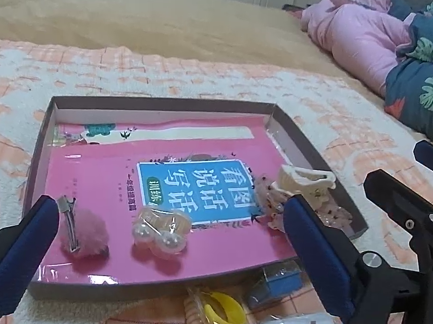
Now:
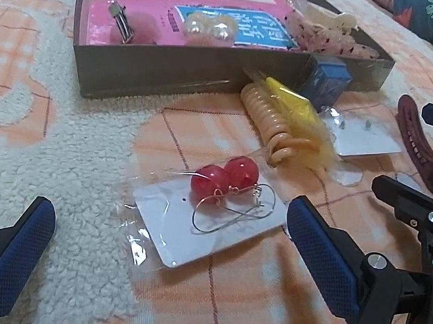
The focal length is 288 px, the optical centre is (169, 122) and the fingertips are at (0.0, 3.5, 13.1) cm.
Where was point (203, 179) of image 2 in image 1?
out of view
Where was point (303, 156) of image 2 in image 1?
out of view
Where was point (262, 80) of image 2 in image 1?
[202, 303]
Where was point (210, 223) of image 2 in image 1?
out of view
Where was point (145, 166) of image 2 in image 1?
out of view
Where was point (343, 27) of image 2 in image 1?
[317, 191]
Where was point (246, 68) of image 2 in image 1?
[190, 288]
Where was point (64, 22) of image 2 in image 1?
[21, 189]
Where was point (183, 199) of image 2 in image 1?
out of view
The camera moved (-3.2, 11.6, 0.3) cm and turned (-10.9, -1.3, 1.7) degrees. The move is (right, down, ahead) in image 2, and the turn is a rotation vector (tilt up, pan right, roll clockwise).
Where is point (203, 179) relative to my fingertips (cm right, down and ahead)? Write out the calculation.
In image 1: out of view, so can't triangulate
Depth ≈ 11.8 cm
Right of the camera = (x − centre x) × depth ÷ focal length = (203 − 169) × 11.8 ÷ 288 = 1.4 cm
Down from the camera = (y − centre y) × depth ÷ focal length = (179 − 122) × 11.8 ÷ 288 = 2.3 cm
From the fingertips = (right, down, depth) − fingertips = (1.4, 2.3, 11.8) − (0.0, 3.5, 13.1) = (1.4, -1.2, -1.3) cm
If I closed now, would that point be between the fingertips? maybe
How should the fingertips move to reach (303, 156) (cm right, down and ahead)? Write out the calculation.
In image 1: out of view, so can't triangulate
Depth ≈ 14.4 cm
Right of the camera ≈ 7.3 cm
Down from the camera ≈ 1.9 cm
From the fingertips = (right, down, depth) − fingertips = (7.3, 1.9, 14.4) − (0.0, 3.5, 13.1) = (7.3, -1.6, 1.3) cm
If I closed now, would that point be between the fingertips? no
